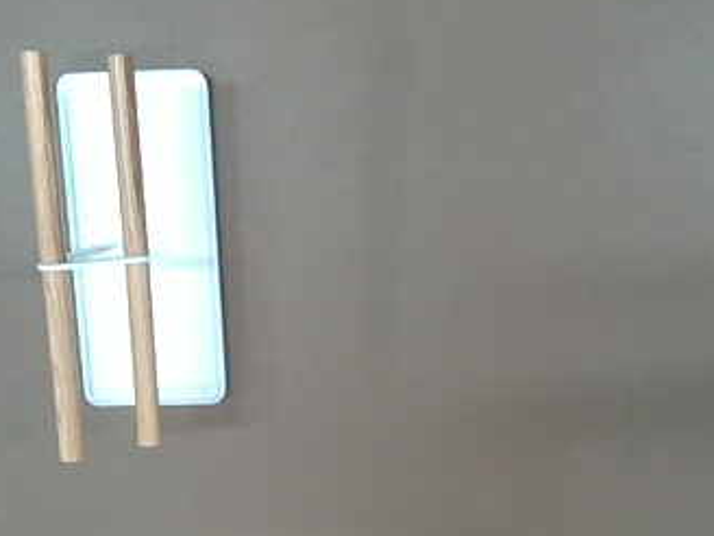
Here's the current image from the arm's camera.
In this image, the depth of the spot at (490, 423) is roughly 627 millimeters.
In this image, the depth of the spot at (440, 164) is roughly 610 millimeters.
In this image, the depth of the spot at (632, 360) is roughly 617 millimeters.
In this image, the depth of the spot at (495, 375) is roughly 624 millimeters.
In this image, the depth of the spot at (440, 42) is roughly 602 millimeters.
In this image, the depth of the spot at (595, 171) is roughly 605 millimeters.
